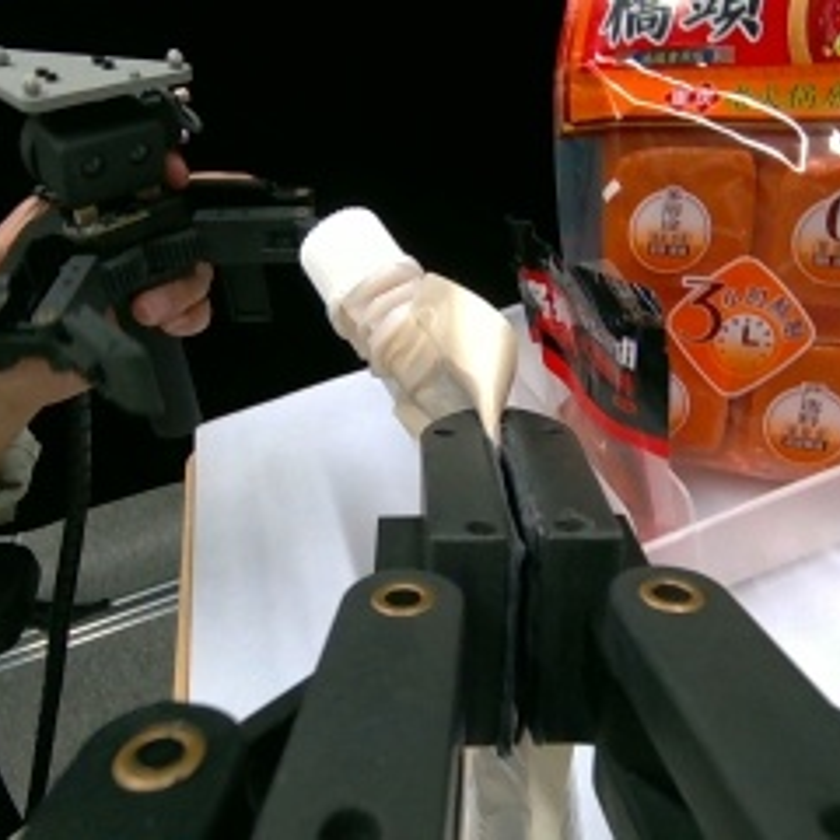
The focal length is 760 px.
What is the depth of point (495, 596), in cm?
7.7
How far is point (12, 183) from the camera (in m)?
1.02
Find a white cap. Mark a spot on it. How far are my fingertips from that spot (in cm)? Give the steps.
Where the fingertips would meet: pixel (489, 464), depth ~ 11.2 cm
White cap: pixel (351, 250), depth ~ 14.7 cm
Ahead = object depth - fingertip depth = 14.7 - 11.2 = 3.5 cm
Right of the fingertips ~ -2.4 cm
Down from the fingertips ~ -3.9 cm
Total distance = sqrt(ahead**2 + right**2 + down**2) = sqrt(3.5**2 + (-2.4)**2 + (-3.9)**2) = 5.8 cm
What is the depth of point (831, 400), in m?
0.32
